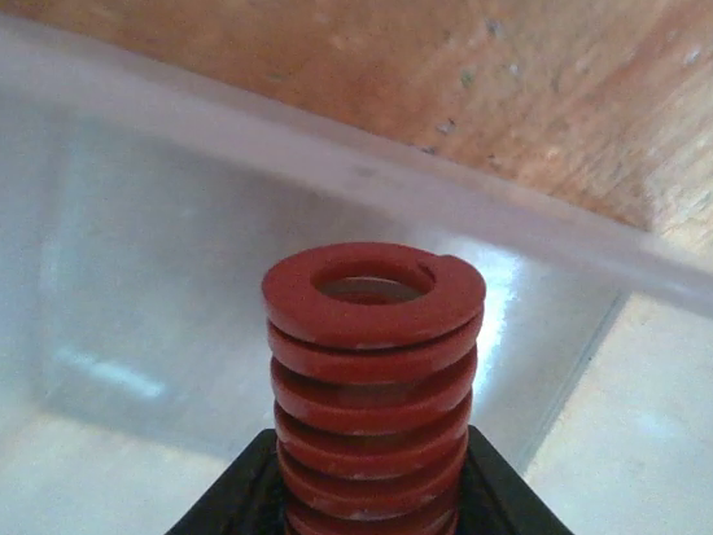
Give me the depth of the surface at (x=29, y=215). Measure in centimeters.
11.0 cm

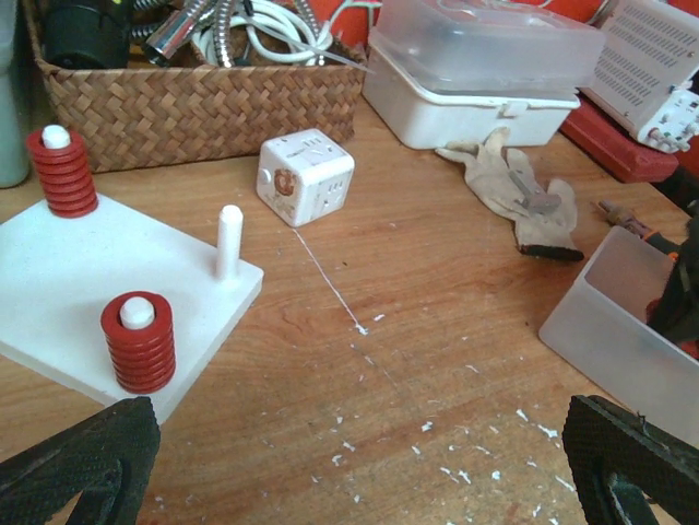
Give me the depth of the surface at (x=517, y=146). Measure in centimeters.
58.0 cm

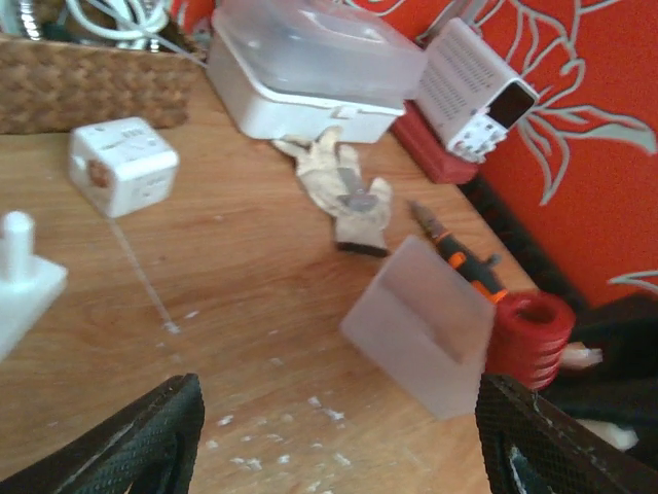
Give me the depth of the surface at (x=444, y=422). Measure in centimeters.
37.4 cm

